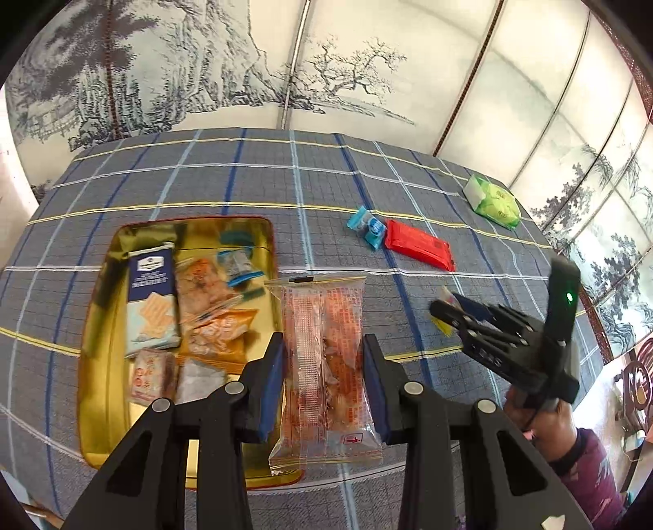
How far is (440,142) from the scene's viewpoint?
67.7 cm

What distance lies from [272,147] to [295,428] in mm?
474

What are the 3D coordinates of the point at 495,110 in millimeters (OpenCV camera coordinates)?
(573, -562, 556)

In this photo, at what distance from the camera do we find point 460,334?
0.20 metres

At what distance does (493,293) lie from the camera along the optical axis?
33.3cm

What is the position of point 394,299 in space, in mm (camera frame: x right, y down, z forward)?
(80, 26, 283)

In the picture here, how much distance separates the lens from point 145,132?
0.48 m

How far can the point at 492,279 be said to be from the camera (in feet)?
1.15

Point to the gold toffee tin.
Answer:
(102, 326)

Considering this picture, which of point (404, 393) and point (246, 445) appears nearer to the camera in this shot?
point (404, 393)

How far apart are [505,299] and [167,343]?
45.7 cm

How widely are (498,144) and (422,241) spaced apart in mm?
757

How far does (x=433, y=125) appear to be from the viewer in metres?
0.63

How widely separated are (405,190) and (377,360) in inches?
16.46

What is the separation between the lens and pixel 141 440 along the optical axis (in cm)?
4.5

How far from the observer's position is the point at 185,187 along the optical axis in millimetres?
322

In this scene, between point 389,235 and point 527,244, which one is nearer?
point 389,235

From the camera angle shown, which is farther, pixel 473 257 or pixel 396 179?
pixel 396 179
